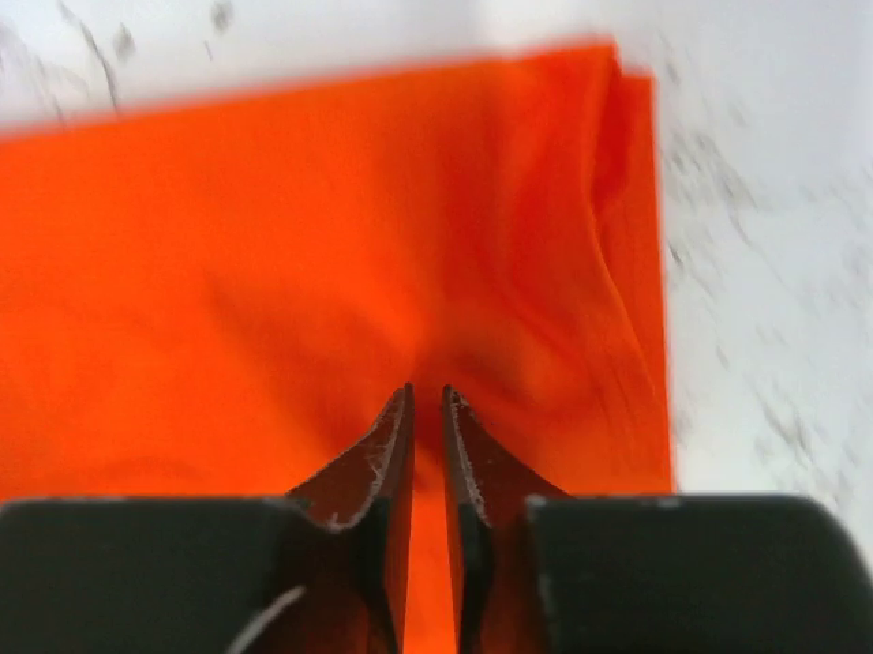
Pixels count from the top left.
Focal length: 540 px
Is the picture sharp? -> No, it's rather blurry.
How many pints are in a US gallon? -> There are eight pints in a US gallon.
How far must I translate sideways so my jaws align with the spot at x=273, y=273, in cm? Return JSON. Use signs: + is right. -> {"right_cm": -4.3}
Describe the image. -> A dark two-fingered gripper is over a bright orange piece of fabric lying on a white surface with grey marbling.
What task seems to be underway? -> Probably folding or handling cloth.
